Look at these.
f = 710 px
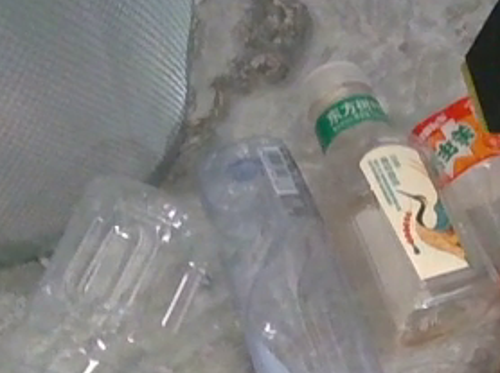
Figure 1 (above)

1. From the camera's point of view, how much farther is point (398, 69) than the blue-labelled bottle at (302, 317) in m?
0.150
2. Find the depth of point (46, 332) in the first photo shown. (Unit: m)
0.301
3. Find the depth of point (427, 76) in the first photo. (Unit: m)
0.467
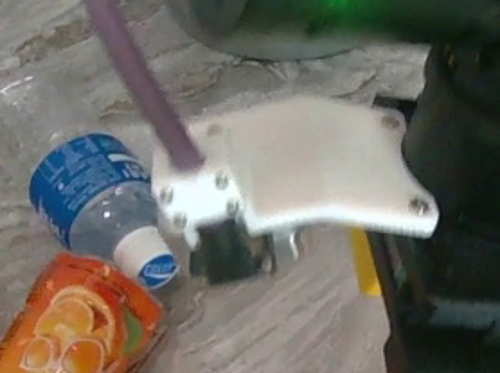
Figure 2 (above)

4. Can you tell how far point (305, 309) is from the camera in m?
0.407
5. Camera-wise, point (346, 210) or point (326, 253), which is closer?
point (346, 210)
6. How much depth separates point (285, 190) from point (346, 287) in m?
0.218
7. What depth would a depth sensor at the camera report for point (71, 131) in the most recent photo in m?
0.441
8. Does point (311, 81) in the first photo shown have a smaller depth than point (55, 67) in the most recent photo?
Yes
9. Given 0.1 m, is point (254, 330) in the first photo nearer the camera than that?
No
